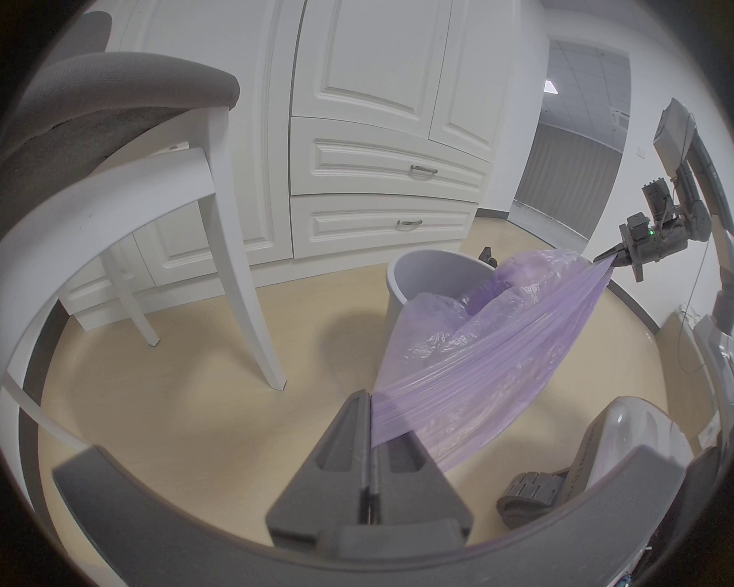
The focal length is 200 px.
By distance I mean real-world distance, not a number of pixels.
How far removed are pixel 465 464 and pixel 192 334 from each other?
0.663m

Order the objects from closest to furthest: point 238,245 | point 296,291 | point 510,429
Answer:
point 238,245 → point 510,429 → point 296,291

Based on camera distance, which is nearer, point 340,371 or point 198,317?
point 340,371

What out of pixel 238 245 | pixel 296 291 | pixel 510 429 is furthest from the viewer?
pixel 296 291

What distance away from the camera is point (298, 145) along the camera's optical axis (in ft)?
1.210

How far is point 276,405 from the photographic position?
1.040ft

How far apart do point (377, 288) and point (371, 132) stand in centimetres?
44.6

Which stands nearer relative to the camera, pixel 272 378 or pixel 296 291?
pixel 272 378

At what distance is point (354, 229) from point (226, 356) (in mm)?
485

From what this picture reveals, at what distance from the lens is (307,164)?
1.336 feet

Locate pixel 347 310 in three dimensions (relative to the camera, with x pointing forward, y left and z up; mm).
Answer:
(539, 53, -45)

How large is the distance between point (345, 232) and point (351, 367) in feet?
1.271

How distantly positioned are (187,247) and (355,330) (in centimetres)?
47.7

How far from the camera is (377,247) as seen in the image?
68.7 cm

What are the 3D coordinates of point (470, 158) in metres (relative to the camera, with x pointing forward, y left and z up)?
(0.590, -0.381, 0.501)

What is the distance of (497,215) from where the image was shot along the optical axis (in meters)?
1.904

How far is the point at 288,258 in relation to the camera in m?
0.553

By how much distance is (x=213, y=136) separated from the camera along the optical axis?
0.328 ft

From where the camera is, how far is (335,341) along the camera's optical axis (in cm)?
45.3

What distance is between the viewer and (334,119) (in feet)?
1.186

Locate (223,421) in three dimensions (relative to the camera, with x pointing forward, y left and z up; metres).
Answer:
(0.269, 0.259, -0.230)

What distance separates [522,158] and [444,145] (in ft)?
6.525

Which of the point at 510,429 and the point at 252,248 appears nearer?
the point at 510,429
